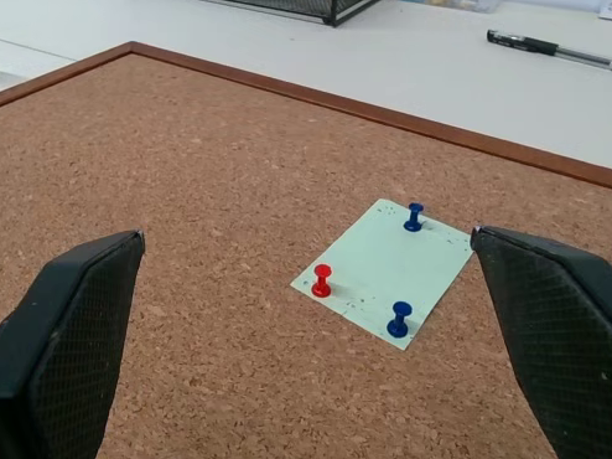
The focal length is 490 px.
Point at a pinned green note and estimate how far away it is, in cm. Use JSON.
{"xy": [385, 271], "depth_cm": 20.1}
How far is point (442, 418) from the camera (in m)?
0.150
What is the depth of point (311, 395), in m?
0.157
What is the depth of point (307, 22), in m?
0.495
